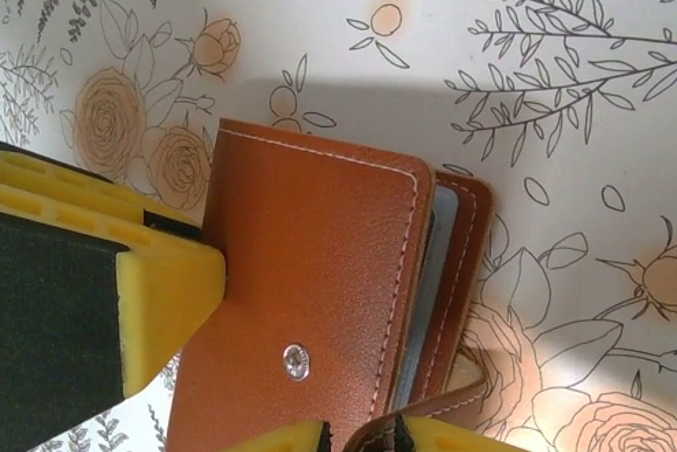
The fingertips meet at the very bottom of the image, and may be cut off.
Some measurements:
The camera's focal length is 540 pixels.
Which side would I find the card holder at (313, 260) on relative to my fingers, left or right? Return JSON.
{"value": "left"}

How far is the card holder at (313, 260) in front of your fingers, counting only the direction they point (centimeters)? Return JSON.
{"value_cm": 4.0}

